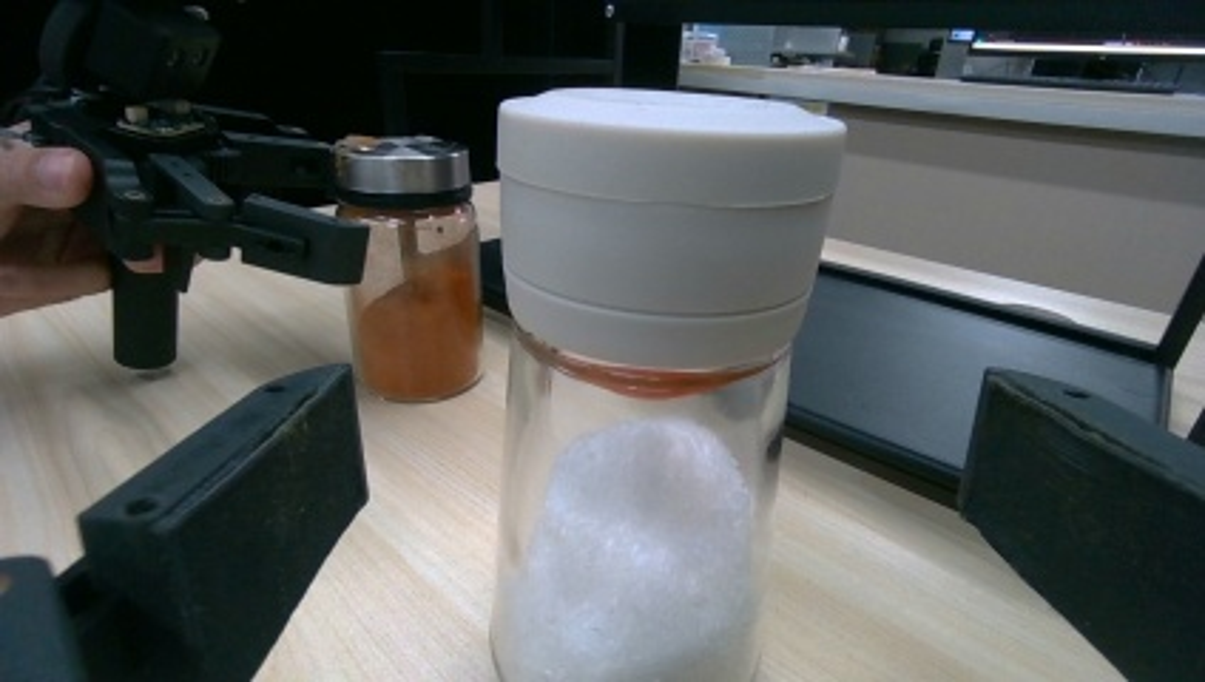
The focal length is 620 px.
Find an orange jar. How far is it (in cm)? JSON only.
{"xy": [416, 268], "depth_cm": 25.8}
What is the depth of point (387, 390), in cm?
28.1
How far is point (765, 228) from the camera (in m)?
0.09
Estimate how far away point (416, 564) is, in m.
0.20
